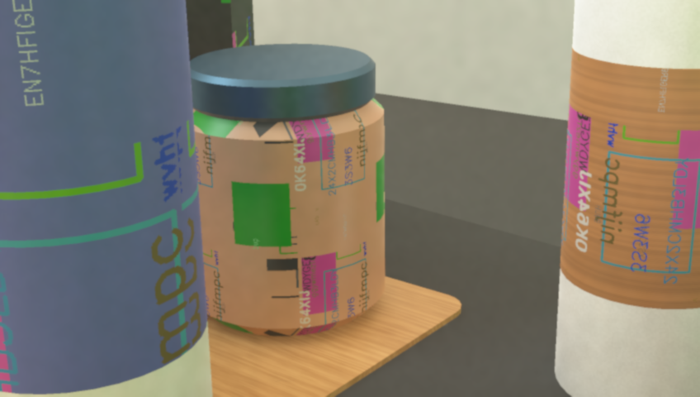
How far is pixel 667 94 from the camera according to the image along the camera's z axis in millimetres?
293

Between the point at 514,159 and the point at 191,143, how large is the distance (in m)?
2.735

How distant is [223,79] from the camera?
355 millimetres

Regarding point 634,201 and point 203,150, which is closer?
point 634,201

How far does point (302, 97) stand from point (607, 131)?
10.6cm

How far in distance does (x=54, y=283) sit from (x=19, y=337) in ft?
0.060

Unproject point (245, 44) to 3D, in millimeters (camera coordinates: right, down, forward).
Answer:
(-50, -74, 489)

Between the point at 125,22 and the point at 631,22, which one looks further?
the point at 631,22

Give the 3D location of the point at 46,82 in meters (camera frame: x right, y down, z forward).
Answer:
(-0.072, -0.027, 0.241)

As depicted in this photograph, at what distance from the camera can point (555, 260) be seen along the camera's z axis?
0.455 metres

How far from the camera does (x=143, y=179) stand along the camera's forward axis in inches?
10.27

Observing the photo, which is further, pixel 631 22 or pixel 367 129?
pixel 367 129

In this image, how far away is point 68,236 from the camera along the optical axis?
25.4 centimetres

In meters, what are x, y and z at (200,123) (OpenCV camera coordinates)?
(-0.054, -0.027, 0.366)

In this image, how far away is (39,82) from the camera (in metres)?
0.240

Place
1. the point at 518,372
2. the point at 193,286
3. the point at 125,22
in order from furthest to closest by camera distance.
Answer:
the point at 518,372 → the point at 193,286 → the point at 125,22

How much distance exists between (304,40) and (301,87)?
11.821 feet

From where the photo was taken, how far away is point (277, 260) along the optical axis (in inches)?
14.46

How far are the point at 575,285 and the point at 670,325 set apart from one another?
1.27 inches

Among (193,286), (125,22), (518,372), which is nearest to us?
(125,22)

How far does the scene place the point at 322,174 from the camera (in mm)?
360

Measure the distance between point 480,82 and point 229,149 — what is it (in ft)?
10.556

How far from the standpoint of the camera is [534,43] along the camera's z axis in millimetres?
3357
